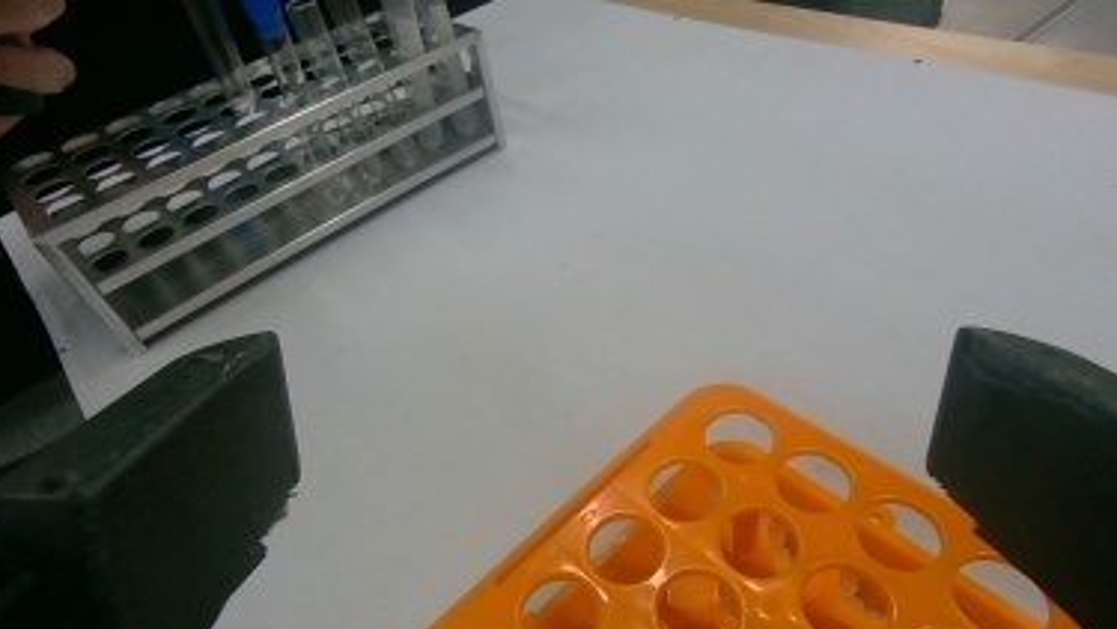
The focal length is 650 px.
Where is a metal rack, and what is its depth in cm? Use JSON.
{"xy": [126, 231], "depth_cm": 30.2}
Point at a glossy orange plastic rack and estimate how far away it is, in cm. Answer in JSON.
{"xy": [758, 576], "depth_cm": 15.1}
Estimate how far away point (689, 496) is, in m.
0.168
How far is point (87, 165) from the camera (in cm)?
31.6
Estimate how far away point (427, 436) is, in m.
0.256
